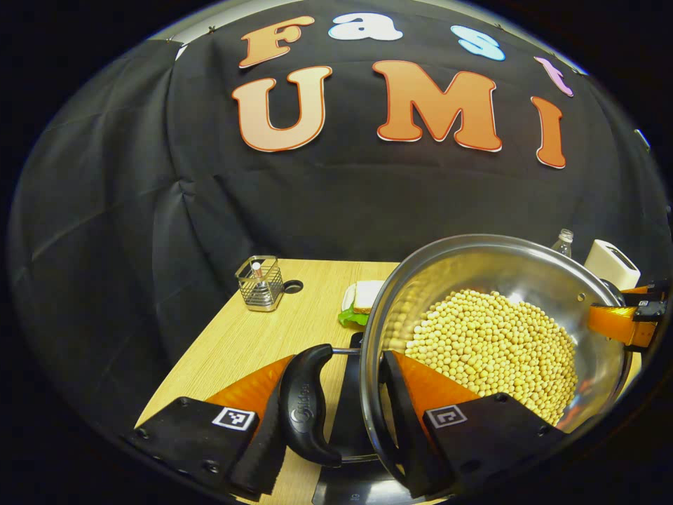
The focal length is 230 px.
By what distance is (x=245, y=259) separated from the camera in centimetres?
73.8

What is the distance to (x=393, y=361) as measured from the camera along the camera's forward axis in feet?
0.365

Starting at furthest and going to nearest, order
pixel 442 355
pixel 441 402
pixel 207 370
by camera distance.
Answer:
pixel 207 370 → pixel 442 355 → pixel 441 402

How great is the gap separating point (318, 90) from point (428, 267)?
54.4 cm

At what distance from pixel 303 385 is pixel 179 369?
360 mm

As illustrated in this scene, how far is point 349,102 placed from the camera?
430 mm

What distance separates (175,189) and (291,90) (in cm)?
49.1

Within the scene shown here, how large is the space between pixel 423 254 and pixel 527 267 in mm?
144

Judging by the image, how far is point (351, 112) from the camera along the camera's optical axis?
17.57 inches

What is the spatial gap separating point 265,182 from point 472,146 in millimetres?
574

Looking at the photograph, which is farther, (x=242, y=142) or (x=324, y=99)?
(x=242, y=142)

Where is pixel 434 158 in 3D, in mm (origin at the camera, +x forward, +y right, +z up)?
(477, 245, 266)

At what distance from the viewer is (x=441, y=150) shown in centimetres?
46.1

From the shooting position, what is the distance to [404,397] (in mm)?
77

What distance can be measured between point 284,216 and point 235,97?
0.449 m

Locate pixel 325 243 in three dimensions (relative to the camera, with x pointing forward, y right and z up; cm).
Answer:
(66.9, -3.2, 3.2)

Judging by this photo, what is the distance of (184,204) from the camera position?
23.69 inches

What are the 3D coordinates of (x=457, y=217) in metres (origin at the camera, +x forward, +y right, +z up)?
(0.548, 0.332, 0.109)

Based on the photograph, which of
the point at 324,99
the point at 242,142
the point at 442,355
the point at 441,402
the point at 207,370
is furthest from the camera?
the point at 242,142

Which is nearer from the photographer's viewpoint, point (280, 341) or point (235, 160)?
point (280, 341)

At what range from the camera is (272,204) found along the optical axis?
0.625 m

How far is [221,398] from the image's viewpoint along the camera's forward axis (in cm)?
7.1

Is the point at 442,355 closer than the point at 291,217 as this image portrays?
Yes
